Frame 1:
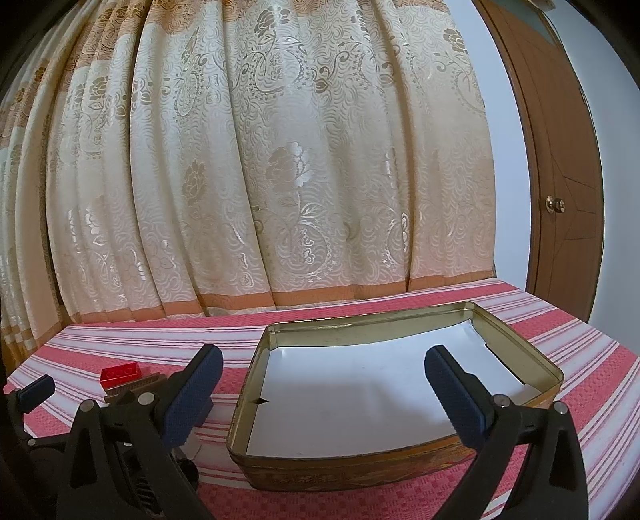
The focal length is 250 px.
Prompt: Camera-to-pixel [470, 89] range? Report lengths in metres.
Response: 0.343

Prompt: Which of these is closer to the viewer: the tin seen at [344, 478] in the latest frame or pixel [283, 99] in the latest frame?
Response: tin seen at [344, 478] in the latest frame

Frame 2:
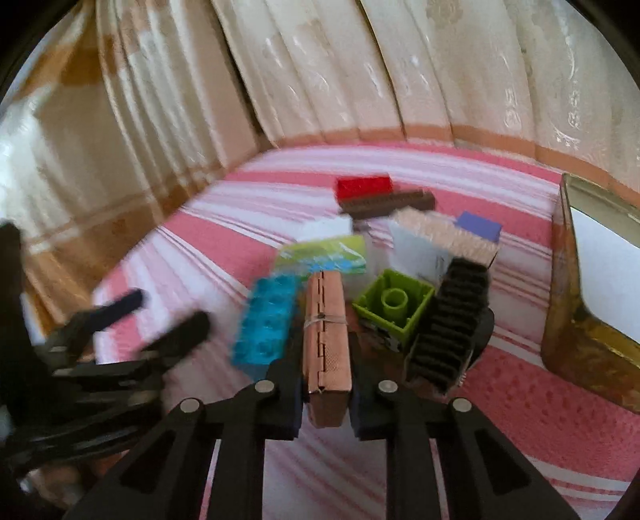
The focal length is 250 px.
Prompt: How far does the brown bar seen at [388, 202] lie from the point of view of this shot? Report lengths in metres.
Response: 0.232

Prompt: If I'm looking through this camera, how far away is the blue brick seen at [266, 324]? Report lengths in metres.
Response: 0.133

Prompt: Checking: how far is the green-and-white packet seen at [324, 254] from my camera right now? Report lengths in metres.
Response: 0.182

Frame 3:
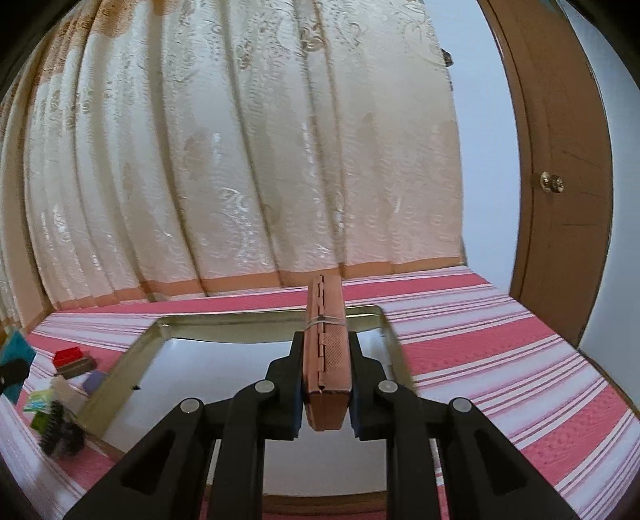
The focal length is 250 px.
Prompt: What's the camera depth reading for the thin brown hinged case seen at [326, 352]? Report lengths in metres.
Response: 0.089

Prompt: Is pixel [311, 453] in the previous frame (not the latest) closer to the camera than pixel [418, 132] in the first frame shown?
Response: Yes

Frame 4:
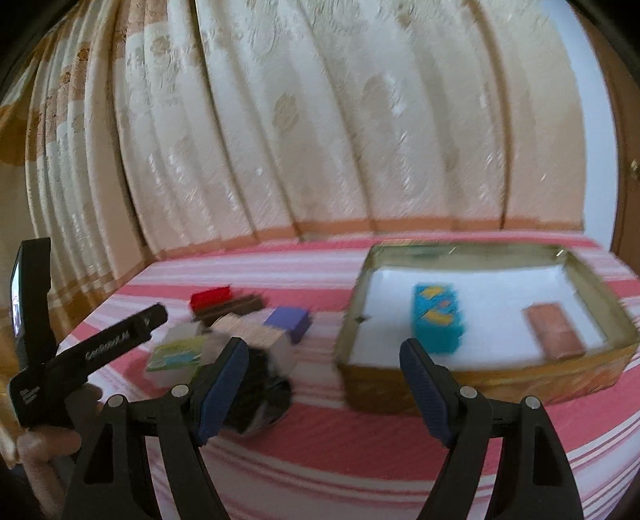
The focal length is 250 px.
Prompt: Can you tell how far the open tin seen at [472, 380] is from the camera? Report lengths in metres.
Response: 0.118

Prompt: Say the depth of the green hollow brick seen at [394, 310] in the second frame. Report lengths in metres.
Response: 0.113

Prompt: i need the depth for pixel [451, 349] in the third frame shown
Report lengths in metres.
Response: 0.251

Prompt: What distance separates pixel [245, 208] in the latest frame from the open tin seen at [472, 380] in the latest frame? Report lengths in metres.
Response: 0.493

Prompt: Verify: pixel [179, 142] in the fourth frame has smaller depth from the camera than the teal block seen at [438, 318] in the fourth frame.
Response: No

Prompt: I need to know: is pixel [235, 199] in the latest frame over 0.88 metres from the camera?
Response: No

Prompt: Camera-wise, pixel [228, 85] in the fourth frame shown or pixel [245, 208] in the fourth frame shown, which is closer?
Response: pixel [228, 85] in the fourth frame shown

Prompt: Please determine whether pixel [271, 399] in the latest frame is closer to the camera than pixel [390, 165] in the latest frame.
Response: Yes

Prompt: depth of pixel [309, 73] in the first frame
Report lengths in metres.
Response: 0.329

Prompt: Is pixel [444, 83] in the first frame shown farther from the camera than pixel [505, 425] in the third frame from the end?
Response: Yes

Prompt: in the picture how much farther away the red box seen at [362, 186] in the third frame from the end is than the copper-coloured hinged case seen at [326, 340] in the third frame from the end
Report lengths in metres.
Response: 0.158

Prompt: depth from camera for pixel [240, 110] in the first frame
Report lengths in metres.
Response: 0.384

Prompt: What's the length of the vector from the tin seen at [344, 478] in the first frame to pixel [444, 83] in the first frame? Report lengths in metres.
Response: 0.627

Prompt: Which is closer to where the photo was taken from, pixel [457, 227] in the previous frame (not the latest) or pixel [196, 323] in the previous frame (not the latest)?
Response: pixel [196, 323] in the previous frame (not the latest)

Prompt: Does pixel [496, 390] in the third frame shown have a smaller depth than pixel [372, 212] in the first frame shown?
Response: Yes

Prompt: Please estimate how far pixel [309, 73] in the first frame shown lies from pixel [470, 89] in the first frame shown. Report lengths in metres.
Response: 0.345

